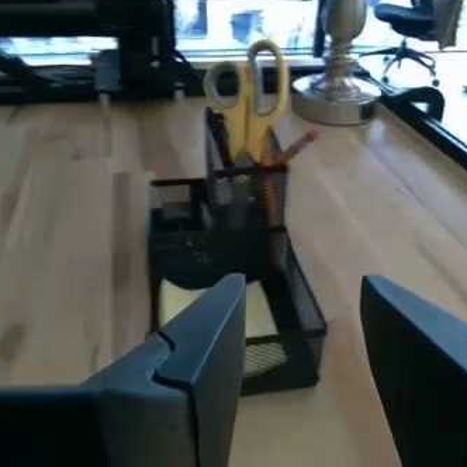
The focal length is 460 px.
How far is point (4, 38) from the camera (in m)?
0.90
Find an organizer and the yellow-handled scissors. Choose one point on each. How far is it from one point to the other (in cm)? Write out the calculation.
Organizer: pixel (218, 235), depth: about 33.5 cm
Yellow-handled scissors: pixel (249, 120), depth: about 36.9 cm
Gap across the image: about 9.4 cm
Depth gap = 36.9 - 33.5 = 3.4 cm
Straight-line distance = sqrt(gap across the image^2 + depth gap^2) = sqrt(9.4^2 + 3.4^2) = 10.0 cm
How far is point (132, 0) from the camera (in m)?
0.61
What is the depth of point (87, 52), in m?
0.77
